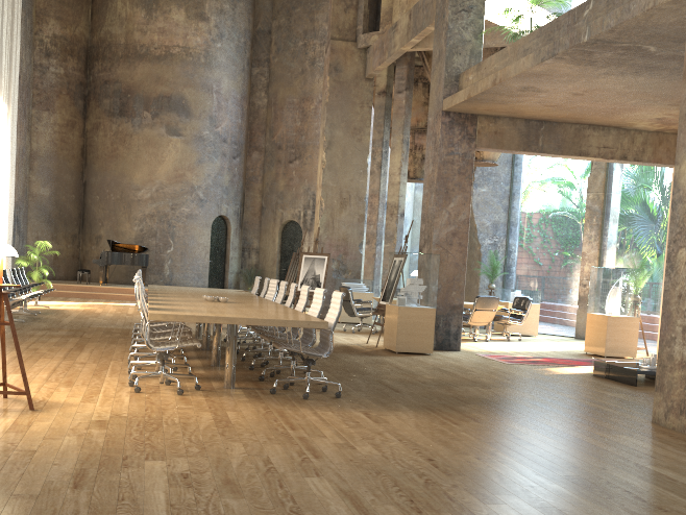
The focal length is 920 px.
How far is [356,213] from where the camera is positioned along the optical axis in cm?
2180

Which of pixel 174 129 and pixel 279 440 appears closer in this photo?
pixel 279 440

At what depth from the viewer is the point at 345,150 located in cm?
2173

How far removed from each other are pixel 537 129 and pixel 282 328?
6280 millimetres

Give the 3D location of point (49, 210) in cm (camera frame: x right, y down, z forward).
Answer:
(-868, -140, 2708)

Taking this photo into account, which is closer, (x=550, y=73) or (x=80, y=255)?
(x=550, y=73)

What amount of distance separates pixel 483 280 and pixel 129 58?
501 inches

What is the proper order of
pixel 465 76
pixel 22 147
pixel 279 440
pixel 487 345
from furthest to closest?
pixel 22 147 > pixel 487 345 > pixel 465 76 > pixel 279 440

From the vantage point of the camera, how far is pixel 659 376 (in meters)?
8.46

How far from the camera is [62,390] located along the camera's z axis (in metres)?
8.12

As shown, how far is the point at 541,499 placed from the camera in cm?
521

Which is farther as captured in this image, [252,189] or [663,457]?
[252,189]

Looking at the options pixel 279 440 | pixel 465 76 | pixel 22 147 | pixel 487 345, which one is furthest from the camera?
pixel 22 147

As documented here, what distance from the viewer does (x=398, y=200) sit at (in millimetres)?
21079

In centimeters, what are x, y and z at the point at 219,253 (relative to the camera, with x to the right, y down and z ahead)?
(-384, -10, 2848)

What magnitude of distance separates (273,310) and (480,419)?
2.72 m

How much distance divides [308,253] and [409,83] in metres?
4.58

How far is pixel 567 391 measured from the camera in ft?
34.5

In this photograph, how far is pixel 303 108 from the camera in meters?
28.6

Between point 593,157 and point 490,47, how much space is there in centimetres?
431

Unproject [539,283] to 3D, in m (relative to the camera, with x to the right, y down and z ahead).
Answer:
(8.09, 1.07, 38.01)

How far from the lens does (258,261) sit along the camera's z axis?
29763 millimetres

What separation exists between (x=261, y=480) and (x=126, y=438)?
1381 millimetres
